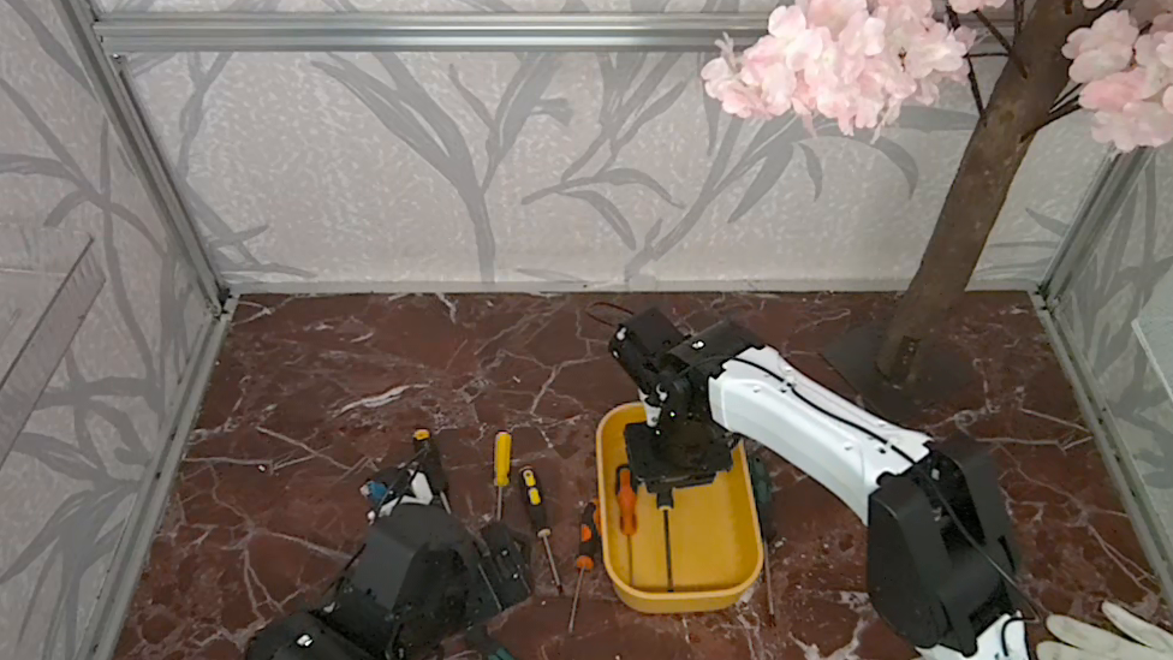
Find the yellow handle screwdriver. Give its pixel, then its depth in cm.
(502, 449), 104.5 cm
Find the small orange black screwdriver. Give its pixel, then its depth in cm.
(589, 517), 98.2 cm
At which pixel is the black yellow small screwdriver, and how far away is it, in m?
(535, 492), 1.002 m
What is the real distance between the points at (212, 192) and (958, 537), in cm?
97.5
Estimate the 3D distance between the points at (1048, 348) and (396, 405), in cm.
85.7
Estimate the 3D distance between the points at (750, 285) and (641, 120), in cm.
31.1
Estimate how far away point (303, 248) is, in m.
1.219
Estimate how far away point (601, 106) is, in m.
1.057
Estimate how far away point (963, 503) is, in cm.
62.4
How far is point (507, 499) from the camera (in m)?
1.020
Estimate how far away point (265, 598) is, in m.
0.943
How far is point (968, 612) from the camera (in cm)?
59.8
